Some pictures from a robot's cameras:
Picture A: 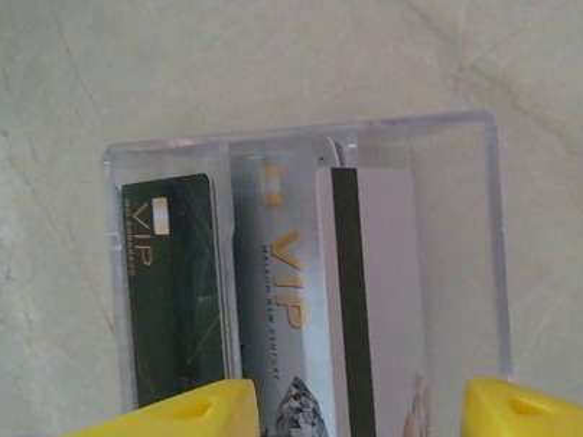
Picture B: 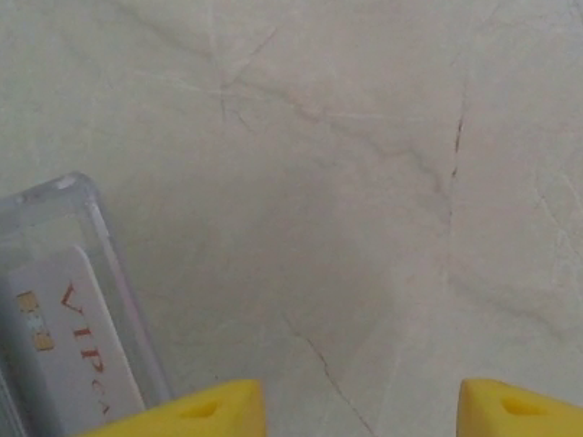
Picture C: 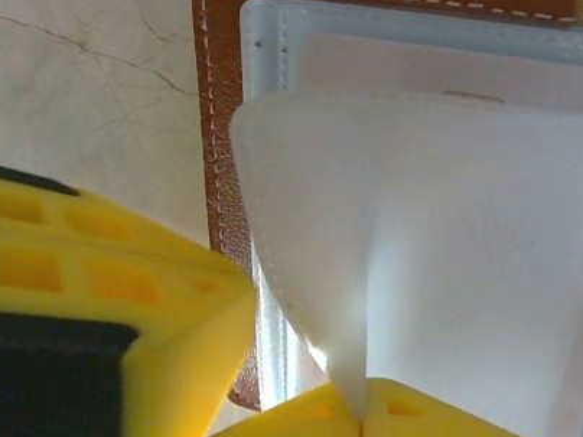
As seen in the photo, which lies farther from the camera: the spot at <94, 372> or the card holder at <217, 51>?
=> The card holder at <217, 51>
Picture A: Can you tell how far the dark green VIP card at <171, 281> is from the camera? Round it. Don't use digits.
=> Sixteen centimetres
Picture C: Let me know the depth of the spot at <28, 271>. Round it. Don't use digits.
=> Eight centimetres
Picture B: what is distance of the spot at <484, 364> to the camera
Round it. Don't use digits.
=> Sixteen centimetres
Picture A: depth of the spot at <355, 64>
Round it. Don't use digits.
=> Nineteen centimetres
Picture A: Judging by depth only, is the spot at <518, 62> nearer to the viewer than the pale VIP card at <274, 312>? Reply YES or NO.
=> NO
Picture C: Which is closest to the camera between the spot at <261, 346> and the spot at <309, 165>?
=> The spot at <309, 165>
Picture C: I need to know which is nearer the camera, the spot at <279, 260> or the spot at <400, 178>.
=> The spot at <400, 178>
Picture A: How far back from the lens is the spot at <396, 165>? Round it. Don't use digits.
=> Nineteen centimetres
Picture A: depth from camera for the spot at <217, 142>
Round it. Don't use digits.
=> Twenty centimetres
